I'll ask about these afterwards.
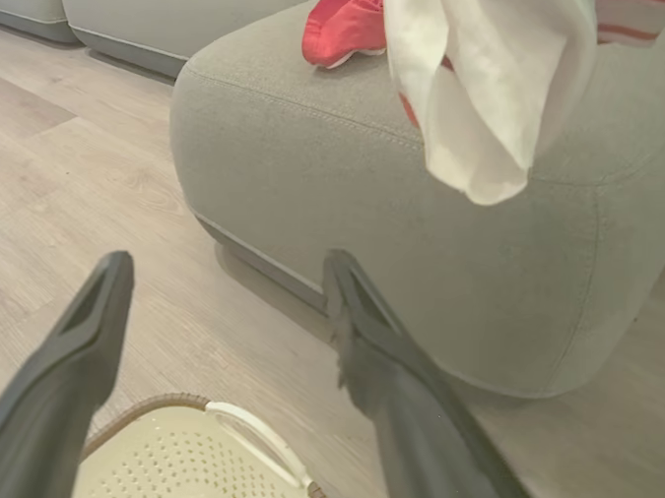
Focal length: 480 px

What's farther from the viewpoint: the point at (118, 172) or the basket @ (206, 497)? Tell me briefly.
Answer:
The point at (118, 172) is further away.
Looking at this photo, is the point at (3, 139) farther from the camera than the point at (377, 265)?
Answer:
yes
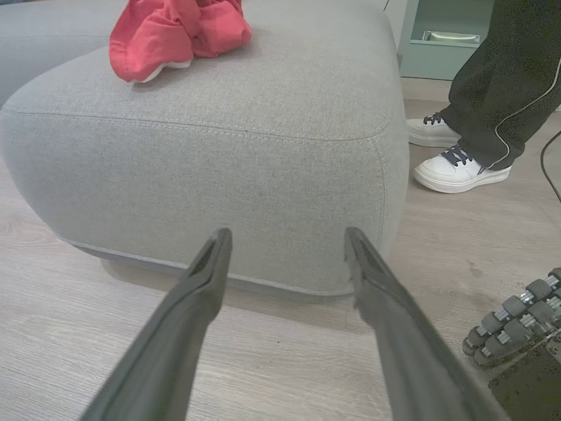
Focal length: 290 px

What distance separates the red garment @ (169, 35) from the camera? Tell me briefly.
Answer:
31.2 cm from the camera.
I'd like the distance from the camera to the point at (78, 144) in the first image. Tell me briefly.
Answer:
Looks like 110.7 cm.
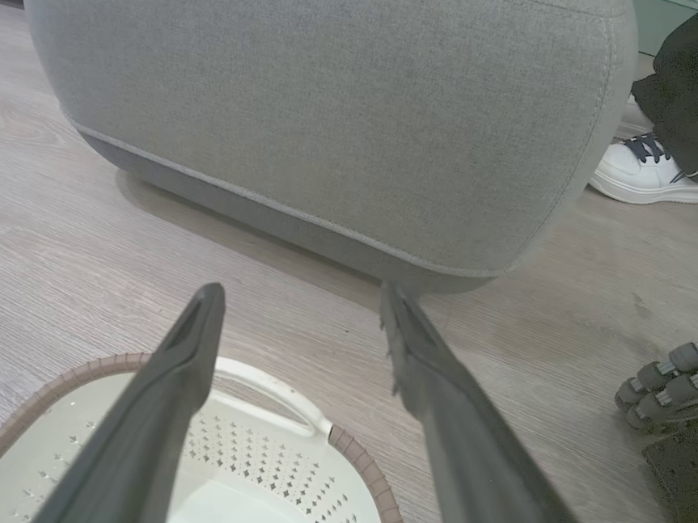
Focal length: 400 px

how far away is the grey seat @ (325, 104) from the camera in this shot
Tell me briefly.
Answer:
30.8 cm or so.
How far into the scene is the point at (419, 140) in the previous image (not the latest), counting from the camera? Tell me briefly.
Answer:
It's 89.9 cm away.
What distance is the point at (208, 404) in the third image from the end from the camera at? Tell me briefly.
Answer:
That's 45.0 cm.
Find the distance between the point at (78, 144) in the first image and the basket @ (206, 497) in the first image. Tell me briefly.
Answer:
It's about 93.5 cm.
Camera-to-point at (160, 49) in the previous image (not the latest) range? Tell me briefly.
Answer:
Close to 31.4 cm.
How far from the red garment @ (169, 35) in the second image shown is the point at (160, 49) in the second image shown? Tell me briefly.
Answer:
Roughly 1.8 cm in a straight line.
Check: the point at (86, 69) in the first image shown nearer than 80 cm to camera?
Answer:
no
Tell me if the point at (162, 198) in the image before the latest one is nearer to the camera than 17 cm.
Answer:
no
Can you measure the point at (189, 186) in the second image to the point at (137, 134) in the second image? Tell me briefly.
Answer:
approx 7.9 cm
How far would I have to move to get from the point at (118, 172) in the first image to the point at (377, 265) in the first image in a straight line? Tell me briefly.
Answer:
Just about 74.5 cm.
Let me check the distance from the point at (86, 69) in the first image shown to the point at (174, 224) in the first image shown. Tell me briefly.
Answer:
Somewhere around 97.5 cm.
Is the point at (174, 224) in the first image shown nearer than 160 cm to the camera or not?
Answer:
yes
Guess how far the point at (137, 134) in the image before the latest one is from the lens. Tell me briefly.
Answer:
I'd estimate 31.8 cm.
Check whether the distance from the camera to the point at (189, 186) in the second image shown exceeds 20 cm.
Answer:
yes
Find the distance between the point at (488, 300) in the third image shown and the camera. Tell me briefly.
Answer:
Estimated at 53.4 cm.
